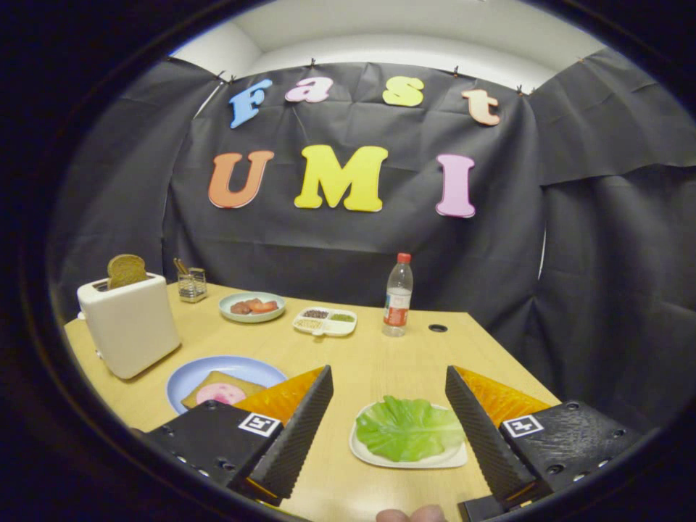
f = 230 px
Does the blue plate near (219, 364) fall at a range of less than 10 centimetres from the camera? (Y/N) N
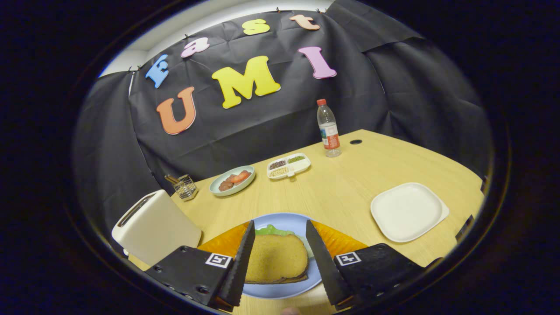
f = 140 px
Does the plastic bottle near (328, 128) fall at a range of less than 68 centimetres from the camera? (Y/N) Y
